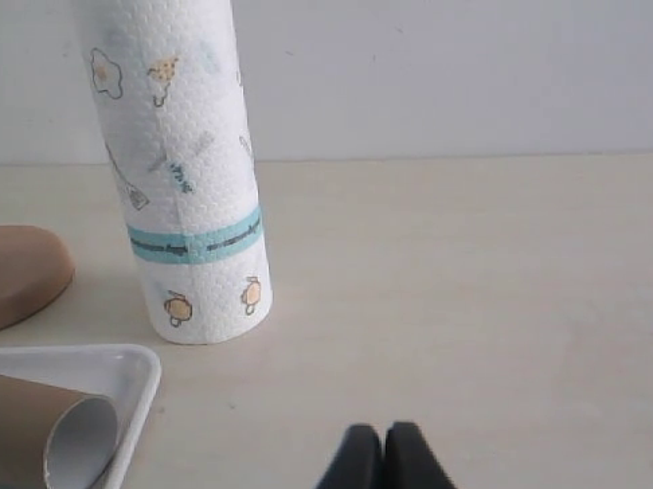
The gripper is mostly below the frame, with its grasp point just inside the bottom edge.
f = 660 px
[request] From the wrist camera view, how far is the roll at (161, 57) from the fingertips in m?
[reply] 0.284
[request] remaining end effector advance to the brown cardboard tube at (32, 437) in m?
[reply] 0.163
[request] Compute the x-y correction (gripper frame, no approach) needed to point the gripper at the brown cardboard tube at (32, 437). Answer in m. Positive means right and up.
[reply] (-0.159, -0.095)
